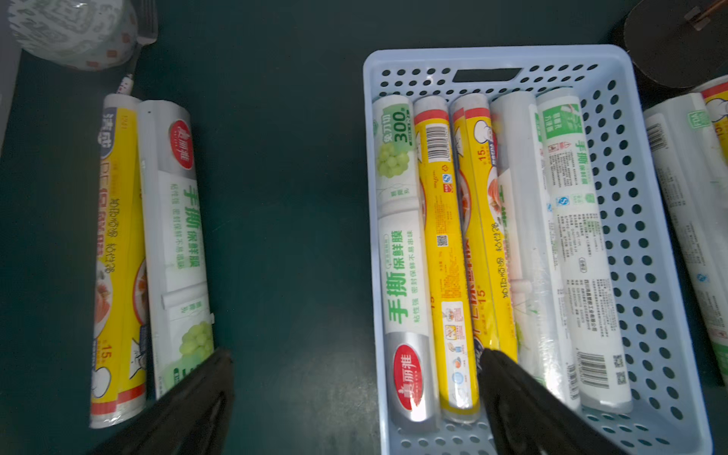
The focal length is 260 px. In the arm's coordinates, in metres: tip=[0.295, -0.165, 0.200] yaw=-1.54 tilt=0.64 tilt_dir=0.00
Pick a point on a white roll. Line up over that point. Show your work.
White roll: at (595, 330)
Spot straight below the gripper: (356, 299)
Error right in the picture ~ 0.219 m
Error up in the picture ~ -0.022 m
Picture right, in the arm's axes = (cos(yaw), sin(yaw)) = (cos(-1.54), sin(-1.54)) = (0.031, -1.000)
Picture up, in the arm's axes = (-sin(yaw), cos(yaw)) = (1.000, 0.031)
Move = error right * picture right + error up * picture up = 0.219 * (0.031, -1.000) + (-0.022) * (1.000, 0.031) = (-0.015, -0.220) m
New position = tip + move = (0.295, -0.165) + (-0.015, -0.220) = (0.280, -0.385) m
Length of the move = sqrt((-0.015)**2 + (-0.220)**2) = 0.221 m
Lined up to begin with (within 0.02 m)? 0.221 >= 0.02, so no
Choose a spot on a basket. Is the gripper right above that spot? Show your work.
Basket: at (423, 68)
Spot straight below the gripper: (356, 299)
Error right in the picture ~ 0.065 m
Error up in the picture ~ 0.210 m
Picture right, in the arm's axes = (cos(yaw), sin(yaw)) = (cos(-1.54), sin(-1.54)) = (0.031, -1.000)
Picture up, in the arm's axes = (-sin(yaw), cos(yaw)) = (1.000, 0.031)
Move = error right * picture right + error up * picture up = 0.065 * (0.031, -1.000) + 0.210 * (1.000, 0.031) = (0.212, -0.058) m
New position = tip + move = (0.295, -0.165) + (0.212, -0.058) = (0.507, -0.223) m
Length of the move = sqrt(0.212**2 + (-0.058)**2) = 0.220 m
Lined up (within 0.02 m)? 0.220 >= 0.02, so no
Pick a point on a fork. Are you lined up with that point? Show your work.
Fork: at (148, 32)
Spot straight below the gripper: (356, 299)
Error right in the picture ~ -0.257 m
Error up in the picture ~ 0.300 m
Picture right, in the arm's axes = (cos(yaw), sin(yaw)) = (cos(-1.54), sin(-1.54)) = (0.031, -1.000)
Picture up, in the arm's axes = (-sin(yaw), cos(yaw)) = (1.000, 0.031)
Move = error right * picture right + error up * picture up = -0.257 * (0.031, -1.000) + 0.300 * (1.000, 0.031) = (0.292, 0.266) m
New position = tip + move = (0.295, -0.165) + (0.292, 0.266) = (0.587, 0.101) m
Length of the move = sqrt(0.292**2 + 0.266**2) = 0.395 m
Lined up (within 0.02 m)? 0.395 >= 0.02, so no
